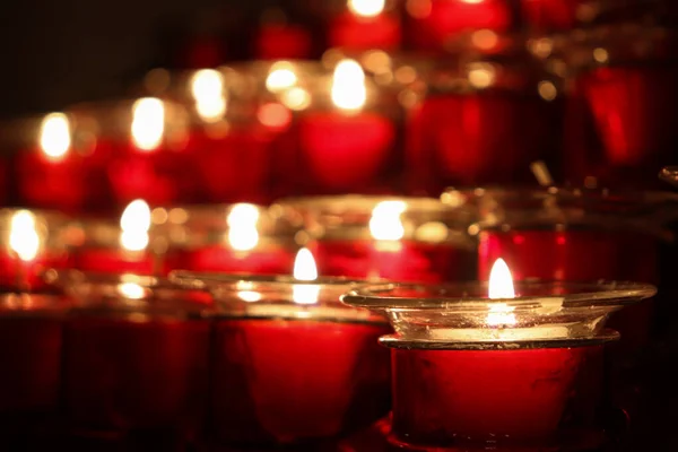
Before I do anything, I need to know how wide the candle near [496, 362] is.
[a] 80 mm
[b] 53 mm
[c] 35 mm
b
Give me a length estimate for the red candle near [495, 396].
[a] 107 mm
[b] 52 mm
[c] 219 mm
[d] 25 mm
b
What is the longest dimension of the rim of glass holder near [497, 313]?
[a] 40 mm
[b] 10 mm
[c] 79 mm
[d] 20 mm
c
